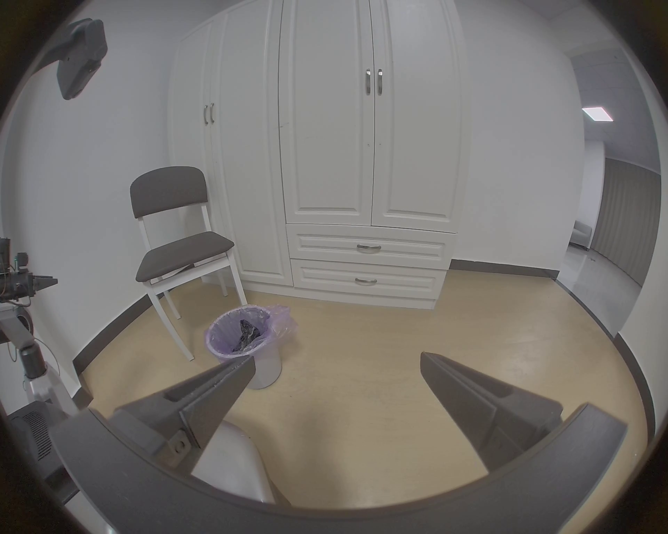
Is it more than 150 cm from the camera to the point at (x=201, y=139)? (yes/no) No.
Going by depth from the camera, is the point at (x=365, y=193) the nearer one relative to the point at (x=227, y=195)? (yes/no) Yes.
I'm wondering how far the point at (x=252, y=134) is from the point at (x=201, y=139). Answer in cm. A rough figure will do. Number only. 34
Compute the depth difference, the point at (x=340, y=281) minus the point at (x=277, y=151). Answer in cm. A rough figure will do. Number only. 25
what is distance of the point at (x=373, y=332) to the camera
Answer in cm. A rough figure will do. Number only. 81
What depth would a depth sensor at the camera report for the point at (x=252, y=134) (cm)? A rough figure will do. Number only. 66
